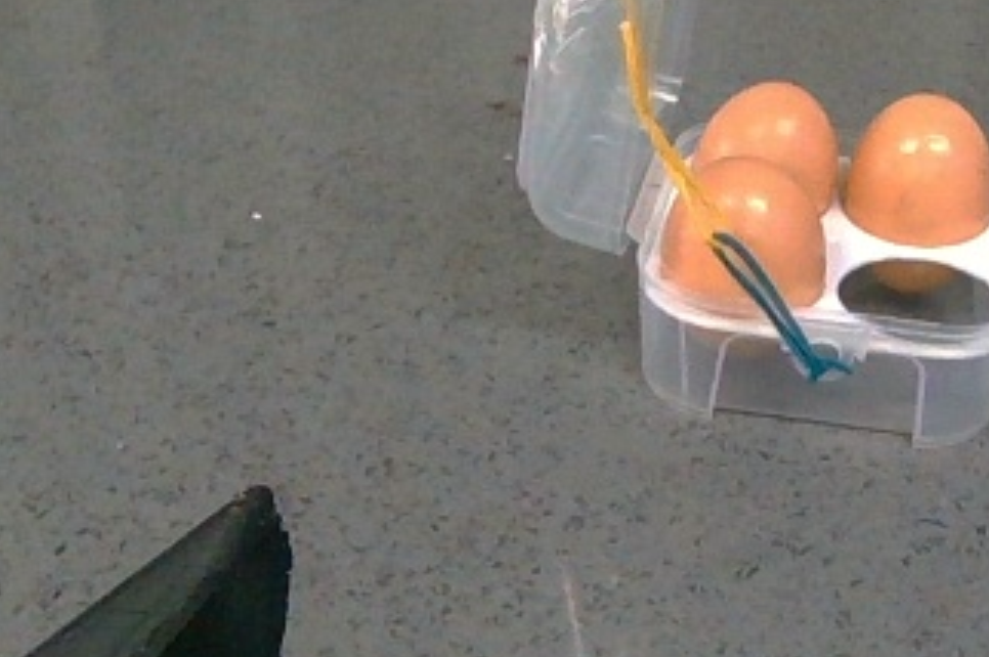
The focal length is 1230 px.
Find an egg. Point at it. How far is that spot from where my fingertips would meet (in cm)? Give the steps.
Where the fingertips would meet: pixel (783, 534), depth ≈ 10.2 cm
Egg: pixel (772, 121), depth ≈ 33.1 cm
Ahead = object depth - fingertip depth = 33.1 - 10.2 = 22.9 cm
Right of the fingertips ≈ 1.7 cm
Down from the fingertips ≈ -6.3 cm
Distance = √(ahead² + right² + down²) = √(22.9² + 1.7² + (-6.3)²) = 23.8 cm
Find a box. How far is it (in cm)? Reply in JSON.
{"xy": [929, 357], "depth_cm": 29.2}
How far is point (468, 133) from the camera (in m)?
0.445
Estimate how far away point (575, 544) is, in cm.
27.6
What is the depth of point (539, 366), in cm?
32.9
